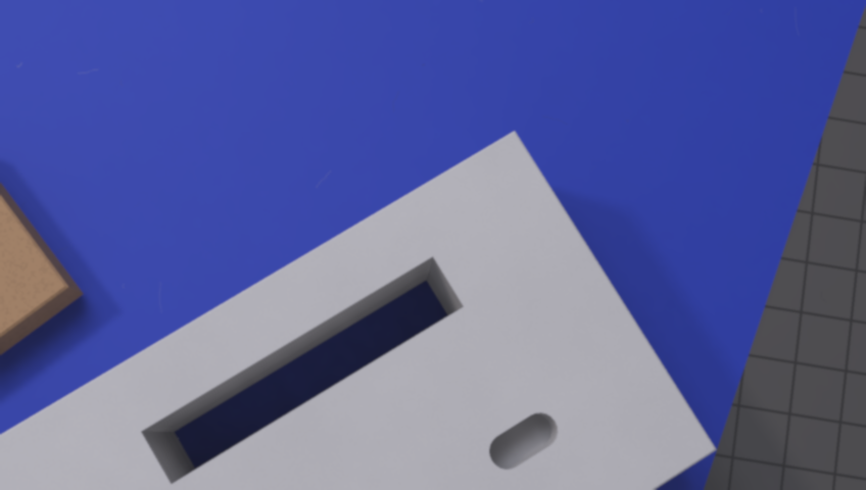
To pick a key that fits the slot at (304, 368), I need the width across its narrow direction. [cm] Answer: 1.8 centimeters
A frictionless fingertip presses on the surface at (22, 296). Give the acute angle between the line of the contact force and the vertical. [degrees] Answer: 0 deg
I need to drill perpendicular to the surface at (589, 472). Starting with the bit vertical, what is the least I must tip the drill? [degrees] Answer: 0 deg
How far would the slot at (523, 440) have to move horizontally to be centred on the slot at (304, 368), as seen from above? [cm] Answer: 6.8 centimeters
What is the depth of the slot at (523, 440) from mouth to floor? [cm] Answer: 1.4 centimeters
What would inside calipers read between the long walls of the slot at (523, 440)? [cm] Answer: 1.1 centimeters
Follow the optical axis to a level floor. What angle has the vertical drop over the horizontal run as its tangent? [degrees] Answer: 81 deg
